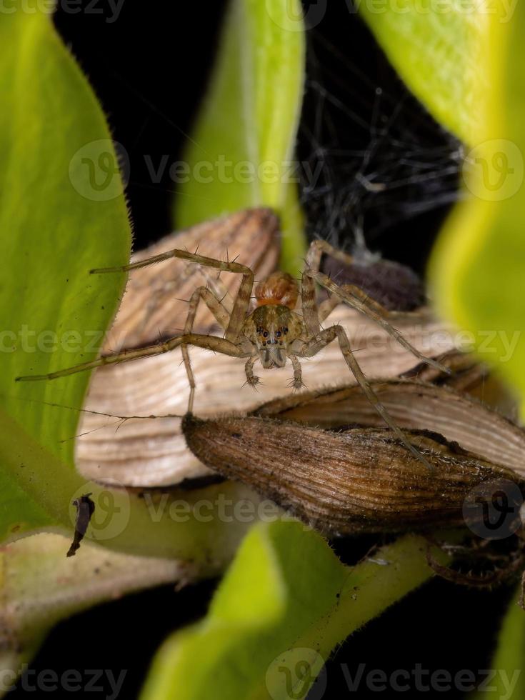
Q1. I need the actual distance from the spider at pixel <266, 323> to the point at <107, 63>, not the on-screen one. Use cm. Roughly is fine.
A1. Roughly 2cm.

Q2. Verify: the spider at pixel <266, 323> has smaller depth from the camera than the tiny debris at pixel <81, 521>. Yes or no?
A2. no

Q3. What depth would a depth sensor at the camera report for the dried husk at pixel <211, 372> in cm? Roughly is fine.
A3. 5cm from the camera.

Q4. How far back from the lens is the point at <159, 358> in cm? Roughly is fine.
A4. I'd say 5cm.

